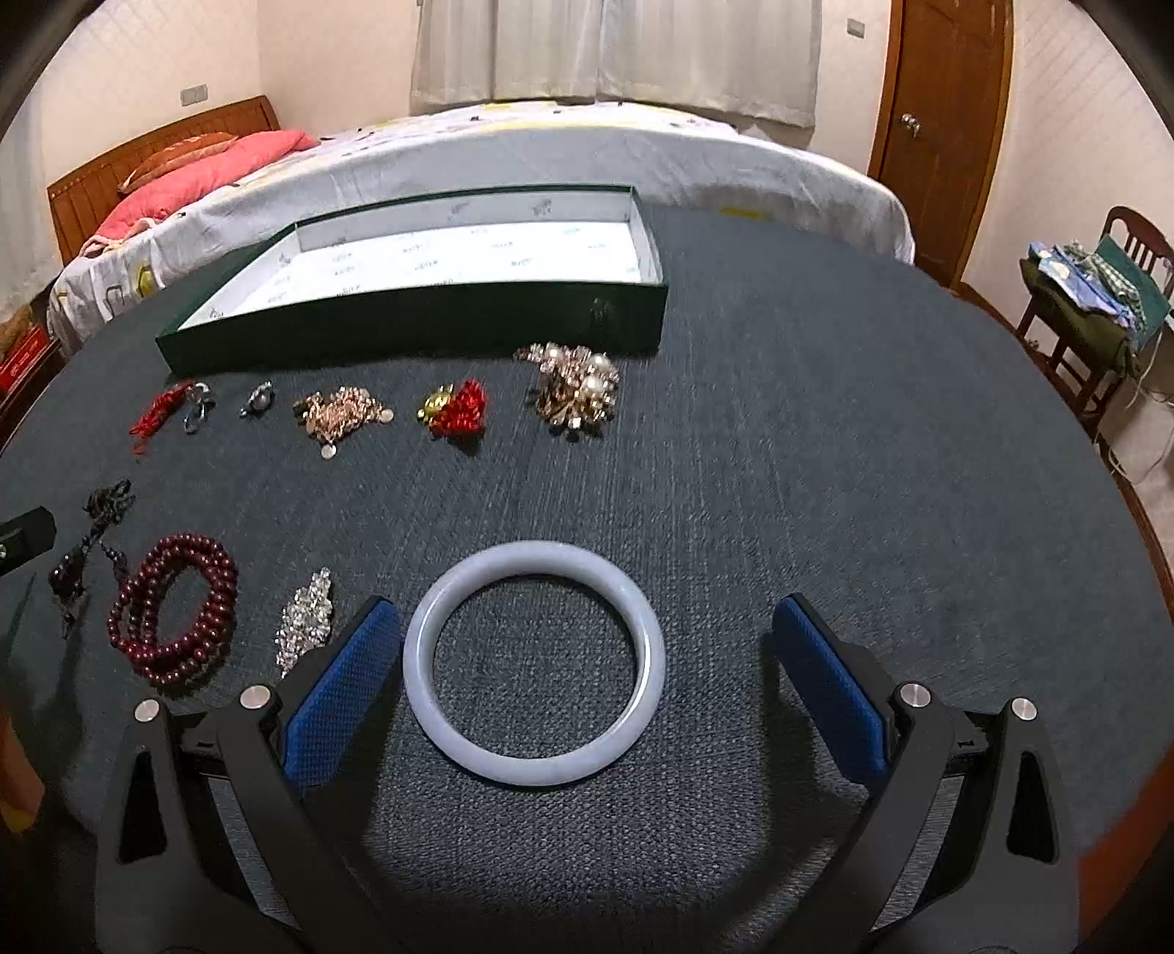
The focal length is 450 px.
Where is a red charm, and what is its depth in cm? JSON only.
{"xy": [462, 419], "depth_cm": 16.2}
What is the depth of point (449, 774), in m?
0.092
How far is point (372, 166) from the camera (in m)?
0.474
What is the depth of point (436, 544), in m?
0.138
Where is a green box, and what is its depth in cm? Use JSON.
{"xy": [601, 296], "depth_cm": 18.8}
